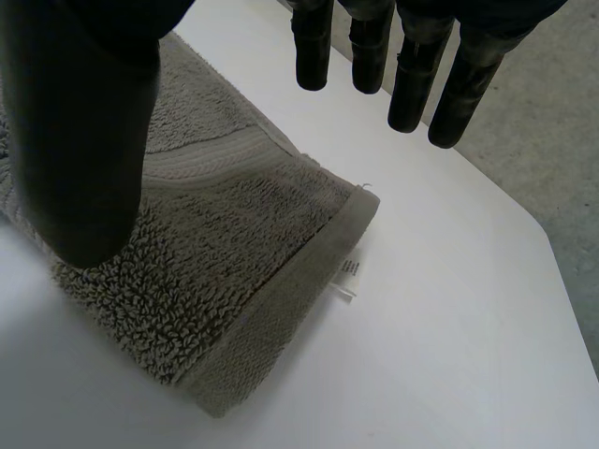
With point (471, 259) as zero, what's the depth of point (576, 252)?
11 in, approximately.
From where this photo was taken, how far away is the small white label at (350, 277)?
It's 9 in away.
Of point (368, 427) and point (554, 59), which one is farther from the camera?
Point (554, 59) is further.
